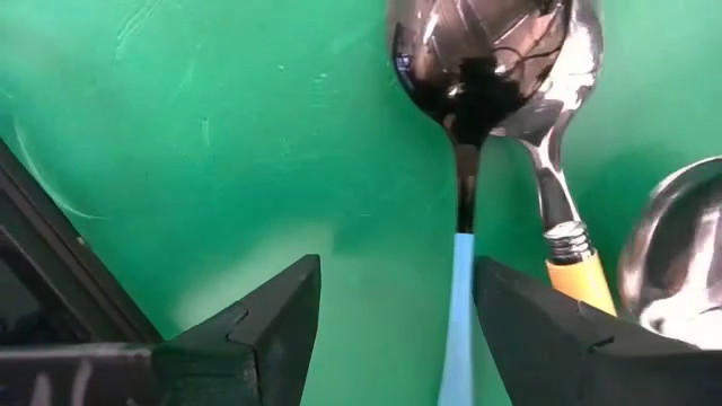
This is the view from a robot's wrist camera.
If a printed copy of the photo were rotated by 180 degrees twice, where would the orange handle @ (578,280) be, left or right? Answer in JSON.

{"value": "right"}

Looking from the bottom of the picture upward, is the silver spoon @ (475,46) seen earlier than the orange handle @ (578,280)? Answer in JSON.

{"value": "no"}

Which is safer from a crop that removes the top part of the photo, the orange handle @ (578,280) or the silver spoon @ (475,46)? Answer in JSON.

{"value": "the orange handle"}

From the camera's perspective, should a hand pushing the orange handle @ (578,280) sideways away from the gripper start on its left or right side? Answer in JSON.

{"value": "left"}

